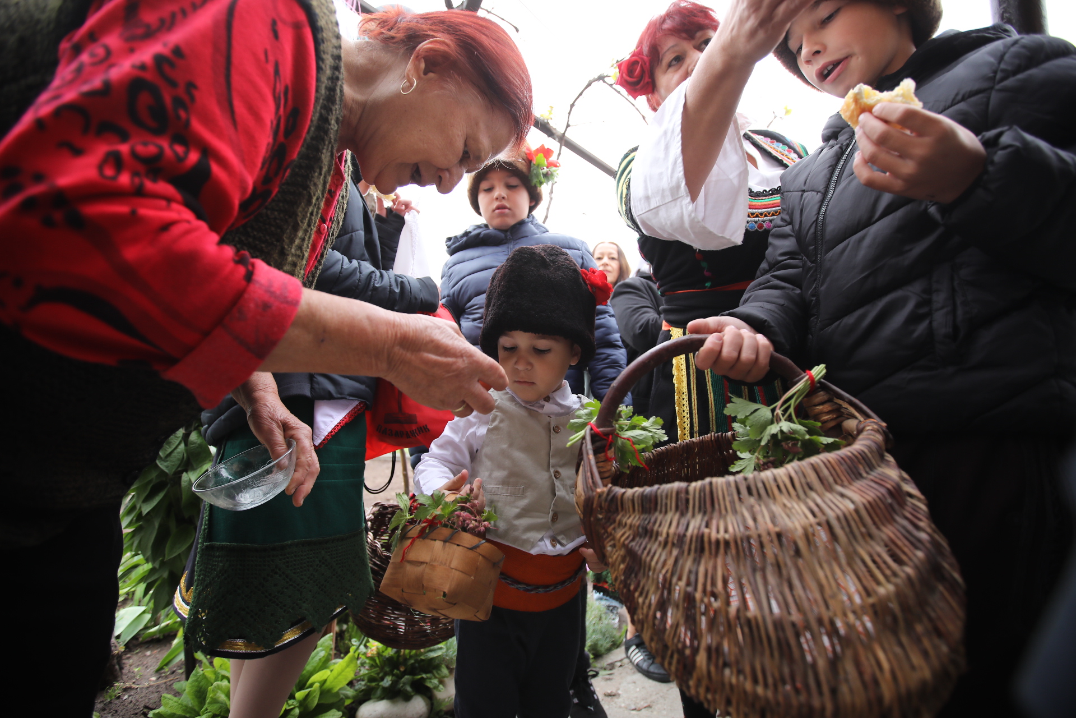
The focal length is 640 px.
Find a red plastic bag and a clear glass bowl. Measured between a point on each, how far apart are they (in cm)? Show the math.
Red plastic bag: at (402, 417), depth ≈ 111.1 cm
Clear glass bowl: at (246, 478), depth ≈ 83.8 cm
Gap in the image plane ≈ 15.6 cm
Depth gap = 111.1 - 83.8 = 27.3 cm
Straight-line distance = √(gap in the image plane² + depth gap²) = √(15.6² + 27.3²) = 31.4 cm
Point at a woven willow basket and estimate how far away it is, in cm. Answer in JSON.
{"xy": [389, 610], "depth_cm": 112.0}
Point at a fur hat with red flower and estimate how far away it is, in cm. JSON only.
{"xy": [543, 298], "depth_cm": 117.2}
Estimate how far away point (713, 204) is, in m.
0.996
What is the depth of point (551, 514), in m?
1.119
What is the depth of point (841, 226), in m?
0.845
